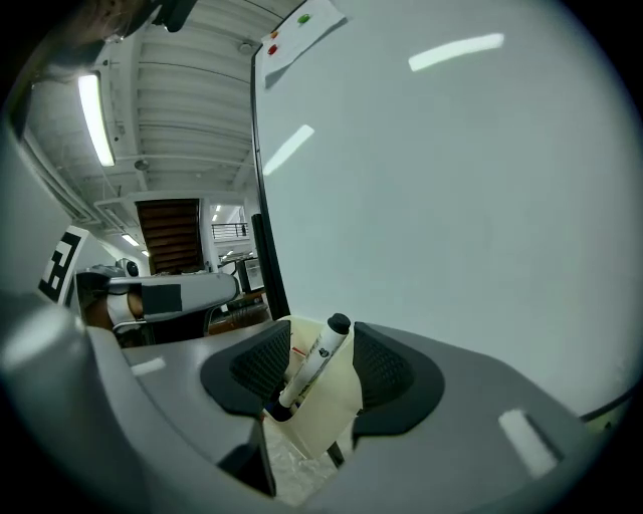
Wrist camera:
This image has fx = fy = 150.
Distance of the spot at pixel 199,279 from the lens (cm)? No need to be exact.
The spot at pixel 199,279 sits about 10 cm away.
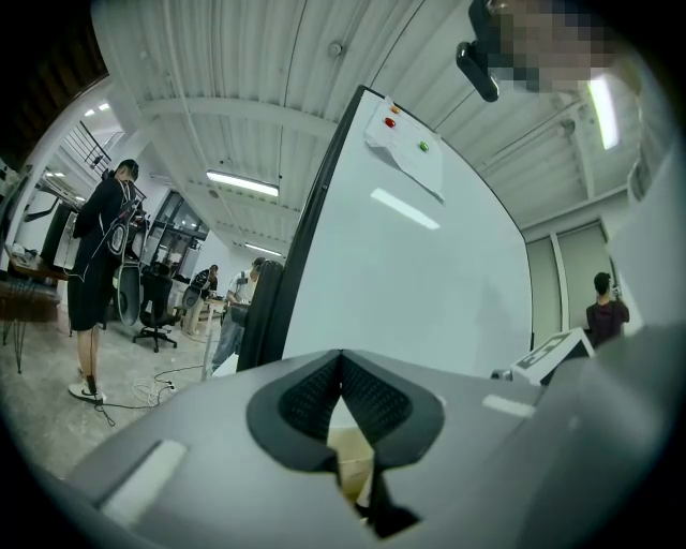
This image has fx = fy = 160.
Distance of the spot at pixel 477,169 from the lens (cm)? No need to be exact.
The spot at pixel 477,169 sits about 130 cm away.
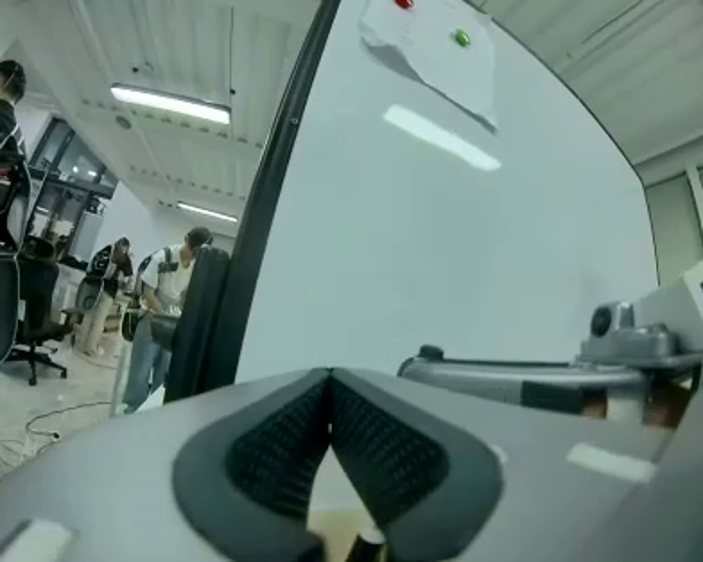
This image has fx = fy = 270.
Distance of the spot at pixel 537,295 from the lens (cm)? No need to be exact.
The spot at pixel 537,295 sits about 28 cm away.
